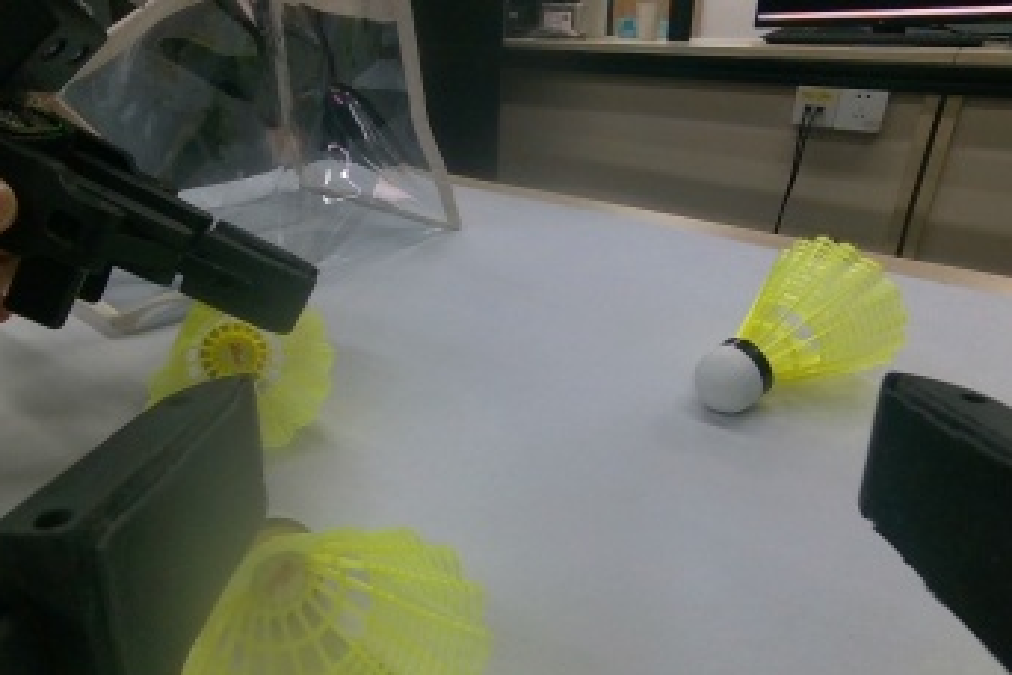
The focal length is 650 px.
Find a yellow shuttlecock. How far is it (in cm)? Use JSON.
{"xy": [827, 318], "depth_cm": 25.1}
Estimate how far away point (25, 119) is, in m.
0.214
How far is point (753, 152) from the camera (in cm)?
161.6
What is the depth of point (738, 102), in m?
1.594
